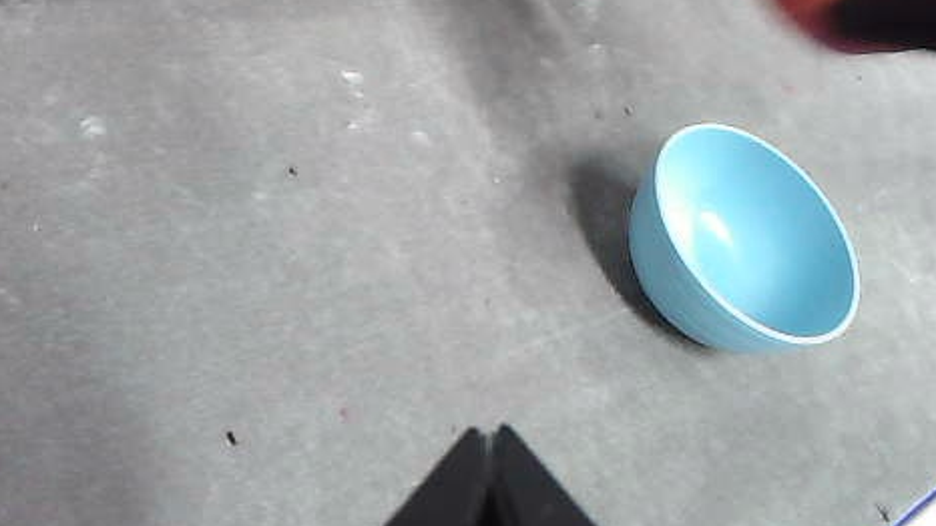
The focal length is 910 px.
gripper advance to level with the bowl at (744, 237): 14.0 in
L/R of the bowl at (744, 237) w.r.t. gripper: Right
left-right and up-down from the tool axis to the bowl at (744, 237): Right by 5.3 in / down by 4.1 in
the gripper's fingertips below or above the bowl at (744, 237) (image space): Below
